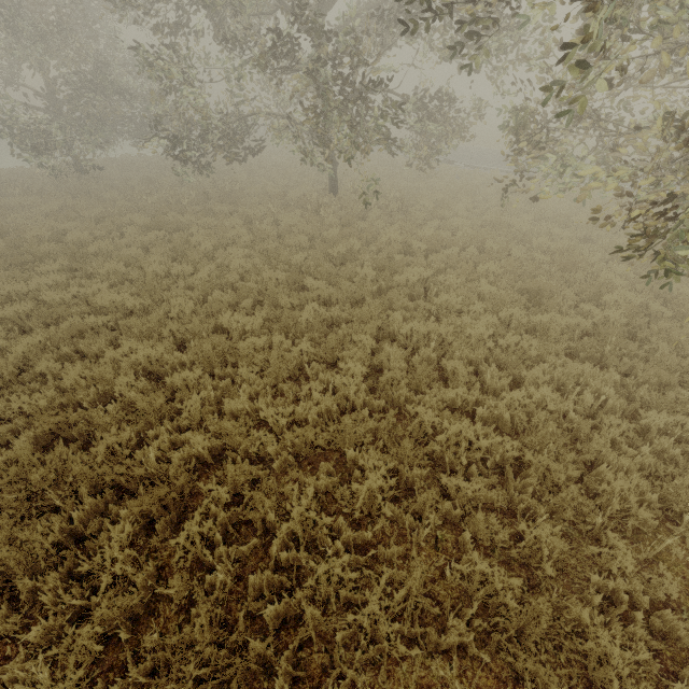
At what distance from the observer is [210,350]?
6184 millimetres

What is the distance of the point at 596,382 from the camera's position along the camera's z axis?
566 cm

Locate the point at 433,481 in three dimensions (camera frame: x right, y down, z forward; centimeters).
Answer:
(120, 186, 466)

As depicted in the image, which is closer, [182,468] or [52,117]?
[182,468]

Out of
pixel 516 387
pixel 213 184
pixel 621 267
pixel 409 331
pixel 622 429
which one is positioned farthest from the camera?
pixel 213 184

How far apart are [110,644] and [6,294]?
29.0 feet

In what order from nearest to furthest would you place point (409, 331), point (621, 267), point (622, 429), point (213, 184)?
point (622, 429) → point (409, 331) → point (621, 267) → point (213, 184)

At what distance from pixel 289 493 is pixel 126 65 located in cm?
2855

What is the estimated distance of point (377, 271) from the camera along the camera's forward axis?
8.94 m

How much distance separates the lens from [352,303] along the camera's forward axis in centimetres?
845

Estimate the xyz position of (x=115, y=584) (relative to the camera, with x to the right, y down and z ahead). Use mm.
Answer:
(-2488, 2605, 3746)

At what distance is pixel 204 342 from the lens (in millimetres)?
6473

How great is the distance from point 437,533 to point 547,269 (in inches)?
323

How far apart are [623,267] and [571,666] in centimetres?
913

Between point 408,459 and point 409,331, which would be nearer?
point 408,459

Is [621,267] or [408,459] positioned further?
[621,267]

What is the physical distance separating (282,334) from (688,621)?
6.49 m

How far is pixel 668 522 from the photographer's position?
4.13 m

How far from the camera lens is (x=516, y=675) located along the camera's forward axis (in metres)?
3.12

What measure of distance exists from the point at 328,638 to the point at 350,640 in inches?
8.2

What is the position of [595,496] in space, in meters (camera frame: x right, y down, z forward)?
(3.21, 1.94, 4.39)

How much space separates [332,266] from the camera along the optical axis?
9977mm

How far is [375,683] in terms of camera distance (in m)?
3.09
